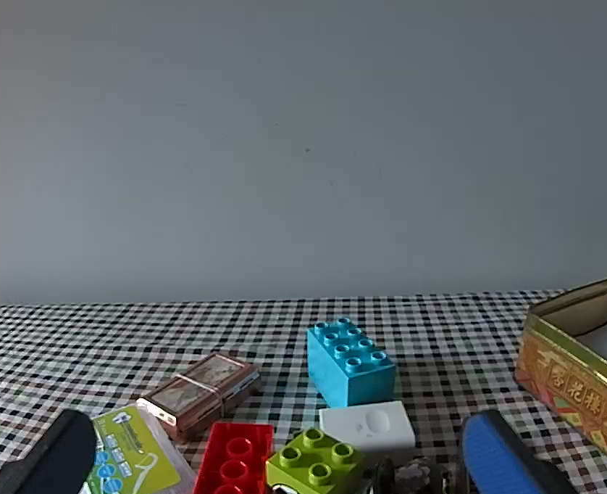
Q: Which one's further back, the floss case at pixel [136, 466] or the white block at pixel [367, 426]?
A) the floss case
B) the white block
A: B)
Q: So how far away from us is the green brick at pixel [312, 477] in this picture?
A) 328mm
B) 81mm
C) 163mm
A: C)
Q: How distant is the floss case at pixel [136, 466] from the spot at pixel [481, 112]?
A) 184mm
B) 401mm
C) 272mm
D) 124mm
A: B)
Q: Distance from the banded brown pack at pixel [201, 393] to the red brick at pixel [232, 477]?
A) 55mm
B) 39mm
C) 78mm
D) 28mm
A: C)
